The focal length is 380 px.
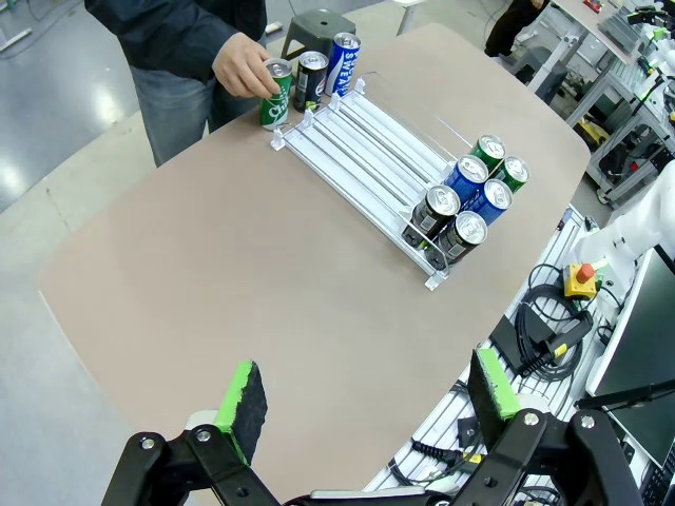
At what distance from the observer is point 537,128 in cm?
84.8

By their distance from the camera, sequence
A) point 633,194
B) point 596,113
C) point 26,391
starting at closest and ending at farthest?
point 26,391 < point 633,194 < point 596,113

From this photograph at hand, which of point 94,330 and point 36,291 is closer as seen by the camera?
point 94,330

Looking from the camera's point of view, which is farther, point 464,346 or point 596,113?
point 596,113

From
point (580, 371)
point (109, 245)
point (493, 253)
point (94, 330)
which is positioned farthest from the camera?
point (580, 371)

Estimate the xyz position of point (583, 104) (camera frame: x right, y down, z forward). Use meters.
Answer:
(1.394, -0.866, 1.719)

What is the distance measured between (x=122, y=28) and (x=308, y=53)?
13.13 inches

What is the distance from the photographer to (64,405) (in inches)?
44.36

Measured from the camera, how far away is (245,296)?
0.548 metres

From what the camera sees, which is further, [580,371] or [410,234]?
[580,371]

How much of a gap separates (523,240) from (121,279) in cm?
72.0

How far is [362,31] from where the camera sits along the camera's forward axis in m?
2.255

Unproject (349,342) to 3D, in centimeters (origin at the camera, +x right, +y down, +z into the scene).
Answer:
(1.8, 12.4, 55.3)

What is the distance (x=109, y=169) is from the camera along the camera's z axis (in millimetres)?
1523

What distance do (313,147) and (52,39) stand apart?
261.3 cm

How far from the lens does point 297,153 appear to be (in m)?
0.656

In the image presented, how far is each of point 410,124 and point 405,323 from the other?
16.20 inches

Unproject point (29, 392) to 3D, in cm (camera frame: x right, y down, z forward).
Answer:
(-123.5, 54.0, 109.7)

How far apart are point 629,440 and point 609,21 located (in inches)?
75.76

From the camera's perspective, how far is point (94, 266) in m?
0.515

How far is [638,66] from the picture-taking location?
1662 millimetres

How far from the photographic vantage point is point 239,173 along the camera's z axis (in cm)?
62.3

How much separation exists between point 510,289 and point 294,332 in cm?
39.4
